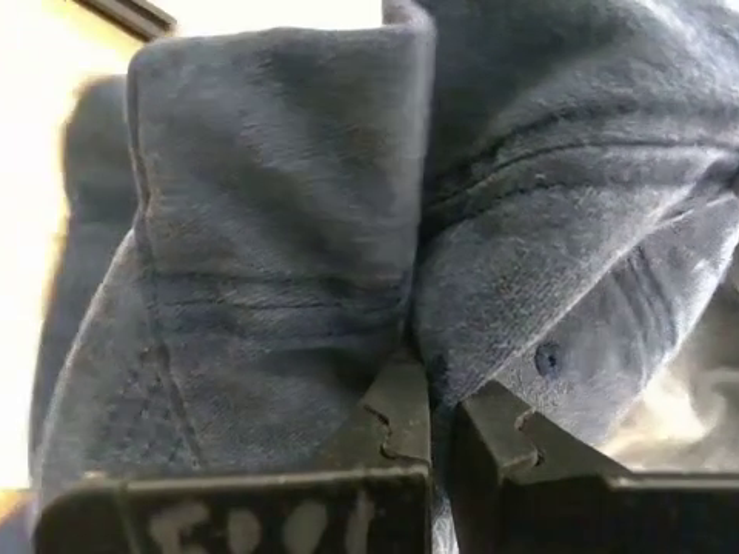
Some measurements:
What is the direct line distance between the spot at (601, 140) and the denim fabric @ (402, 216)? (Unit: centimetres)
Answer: Estimated: 4.0 centimetres.
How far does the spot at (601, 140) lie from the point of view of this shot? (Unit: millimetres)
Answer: About 91 millimetres.
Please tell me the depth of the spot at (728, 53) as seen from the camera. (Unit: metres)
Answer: 0.099 metres from the camera.
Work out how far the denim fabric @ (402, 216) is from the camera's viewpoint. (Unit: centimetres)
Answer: I'd say 9.6 centimetres.
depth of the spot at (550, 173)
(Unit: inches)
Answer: 3.7 inches, roughly.
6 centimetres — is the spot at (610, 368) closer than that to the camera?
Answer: No
